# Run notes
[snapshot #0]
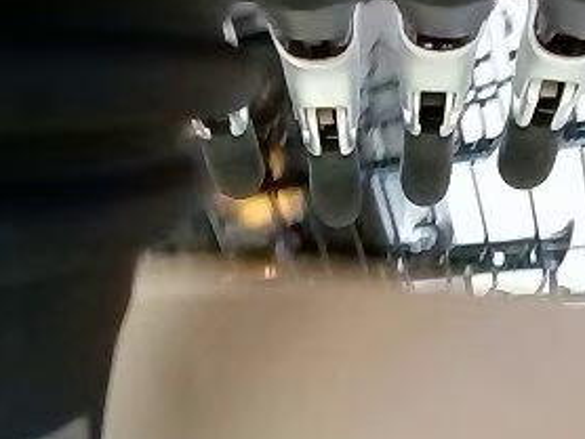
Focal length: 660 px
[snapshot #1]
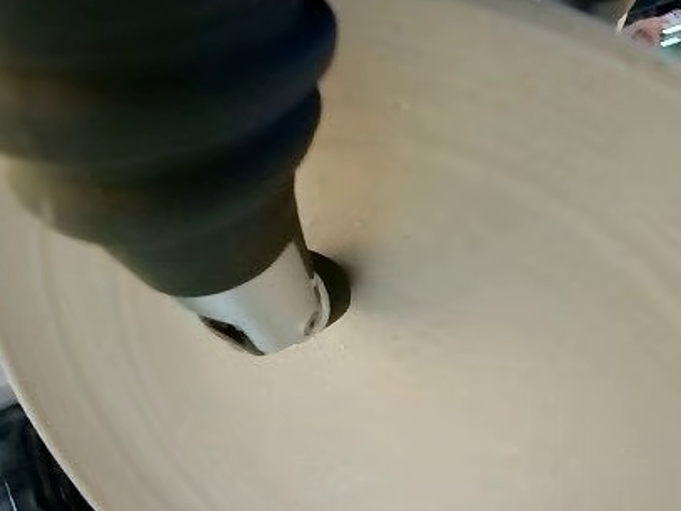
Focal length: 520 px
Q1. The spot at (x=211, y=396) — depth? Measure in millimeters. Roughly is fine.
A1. Roughly 150 mm.

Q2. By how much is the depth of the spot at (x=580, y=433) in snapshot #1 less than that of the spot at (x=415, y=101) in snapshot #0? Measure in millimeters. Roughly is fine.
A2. 51 mm.

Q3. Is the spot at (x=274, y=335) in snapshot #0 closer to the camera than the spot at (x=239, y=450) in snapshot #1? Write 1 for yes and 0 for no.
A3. 1

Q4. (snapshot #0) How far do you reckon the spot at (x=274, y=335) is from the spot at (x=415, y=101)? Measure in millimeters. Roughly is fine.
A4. Roughly 84 mm.

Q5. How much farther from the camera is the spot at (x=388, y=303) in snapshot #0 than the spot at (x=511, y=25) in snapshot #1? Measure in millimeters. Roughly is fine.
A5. 36 mm.

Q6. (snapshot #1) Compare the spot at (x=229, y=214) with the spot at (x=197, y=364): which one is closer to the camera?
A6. The spot at (x=229, y=214).

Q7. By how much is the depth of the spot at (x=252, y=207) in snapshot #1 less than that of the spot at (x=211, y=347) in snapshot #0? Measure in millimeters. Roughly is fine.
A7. 40 mm.

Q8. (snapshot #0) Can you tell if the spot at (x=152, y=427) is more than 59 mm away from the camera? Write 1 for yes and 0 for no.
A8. 1

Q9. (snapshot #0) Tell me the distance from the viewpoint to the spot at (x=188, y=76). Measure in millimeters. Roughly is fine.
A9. Roughly 63 mm.

